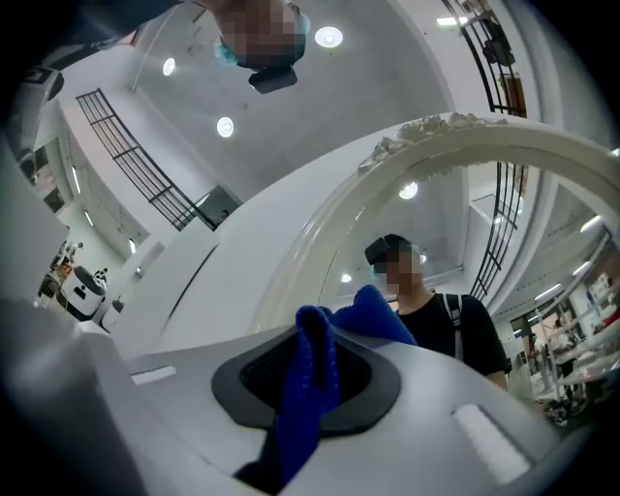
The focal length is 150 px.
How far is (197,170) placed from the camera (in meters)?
3.32

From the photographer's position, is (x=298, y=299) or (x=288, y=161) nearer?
(x=298, y=299)

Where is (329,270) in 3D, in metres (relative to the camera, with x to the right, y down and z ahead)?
(0.023, 0.021, 0.161)

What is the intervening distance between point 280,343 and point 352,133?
4084mm

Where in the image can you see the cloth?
[304, 387]

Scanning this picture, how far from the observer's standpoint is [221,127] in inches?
113.49

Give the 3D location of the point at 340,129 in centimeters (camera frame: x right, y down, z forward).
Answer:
(73.0, -285.6, 280.1)

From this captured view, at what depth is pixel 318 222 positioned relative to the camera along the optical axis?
178 mm

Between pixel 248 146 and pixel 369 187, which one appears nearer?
pixel 369 187

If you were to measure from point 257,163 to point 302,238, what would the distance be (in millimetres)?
4502

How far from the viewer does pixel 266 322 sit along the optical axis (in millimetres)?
117

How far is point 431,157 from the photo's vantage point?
187 millimetres

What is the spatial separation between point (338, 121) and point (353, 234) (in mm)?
3908

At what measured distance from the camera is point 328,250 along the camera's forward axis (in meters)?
0.17

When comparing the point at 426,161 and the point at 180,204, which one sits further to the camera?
the point at 180,204

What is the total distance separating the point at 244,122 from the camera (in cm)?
281.5

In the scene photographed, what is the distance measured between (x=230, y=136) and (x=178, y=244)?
404.9cm

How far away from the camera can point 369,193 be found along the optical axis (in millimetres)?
200
